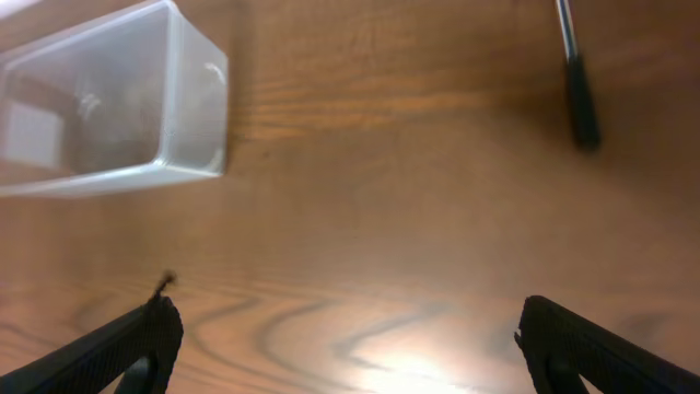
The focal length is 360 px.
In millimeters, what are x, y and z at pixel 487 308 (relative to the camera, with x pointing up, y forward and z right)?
(-97, 303, 121)

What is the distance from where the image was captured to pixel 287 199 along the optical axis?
389mm

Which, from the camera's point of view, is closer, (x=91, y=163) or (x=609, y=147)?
(x=609, y=147)

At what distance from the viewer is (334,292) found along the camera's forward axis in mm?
355

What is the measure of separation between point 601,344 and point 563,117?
284mm

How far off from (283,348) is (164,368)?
0.992 ft

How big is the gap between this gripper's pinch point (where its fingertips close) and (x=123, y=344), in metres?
0.051

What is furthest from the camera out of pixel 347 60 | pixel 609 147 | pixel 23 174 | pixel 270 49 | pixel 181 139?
pixel 23 174

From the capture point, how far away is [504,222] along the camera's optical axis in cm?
30.7

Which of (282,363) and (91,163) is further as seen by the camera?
(91,163)

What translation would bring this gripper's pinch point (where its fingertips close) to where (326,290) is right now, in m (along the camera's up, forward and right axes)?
(-0.061, 0.264, -0.020)

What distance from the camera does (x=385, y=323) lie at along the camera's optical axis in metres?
0.333

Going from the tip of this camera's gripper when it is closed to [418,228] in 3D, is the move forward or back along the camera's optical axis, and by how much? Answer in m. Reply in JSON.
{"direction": "forward", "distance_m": 0.239}

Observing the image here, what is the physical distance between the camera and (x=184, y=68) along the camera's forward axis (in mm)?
362

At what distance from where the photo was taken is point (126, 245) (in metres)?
0.470

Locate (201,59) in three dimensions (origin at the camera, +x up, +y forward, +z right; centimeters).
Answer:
(15.2, 39.5, -16.2)

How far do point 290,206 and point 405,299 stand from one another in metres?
0.154

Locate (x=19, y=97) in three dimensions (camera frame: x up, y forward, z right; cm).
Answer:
(13.2, 47.9, -44.6)

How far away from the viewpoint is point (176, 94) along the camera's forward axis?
1.136 feet

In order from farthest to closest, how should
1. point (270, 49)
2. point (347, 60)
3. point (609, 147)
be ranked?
1. point (270, 49)
2. point (347, 60)
3. point (609, 147)

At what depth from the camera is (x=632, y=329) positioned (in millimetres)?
265

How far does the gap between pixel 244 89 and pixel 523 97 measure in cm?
30.8

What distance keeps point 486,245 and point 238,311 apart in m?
0.270

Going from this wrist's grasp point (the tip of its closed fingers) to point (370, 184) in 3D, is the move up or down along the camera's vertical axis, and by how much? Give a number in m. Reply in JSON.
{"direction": "up", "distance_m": 0.046}

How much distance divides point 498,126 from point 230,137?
11.79 inches

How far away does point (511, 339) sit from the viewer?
0.294m
